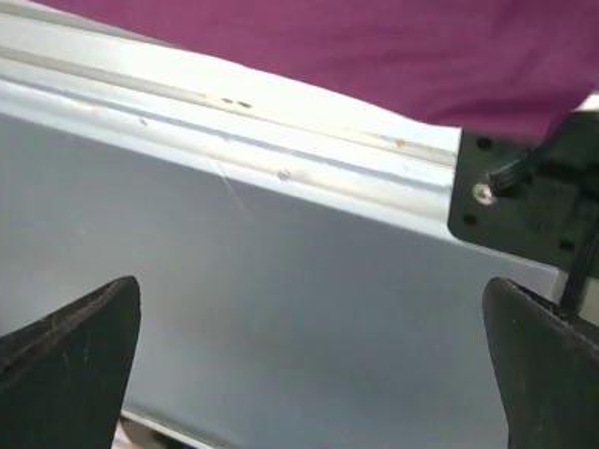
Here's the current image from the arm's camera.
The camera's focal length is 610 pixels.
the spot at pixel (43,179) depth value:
42 cm
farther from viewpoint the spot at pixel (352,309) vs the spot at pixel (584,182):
the spot at pixel (352,309)
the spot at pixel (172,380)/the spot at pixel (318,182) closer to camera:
the spot at pixel (318,182)
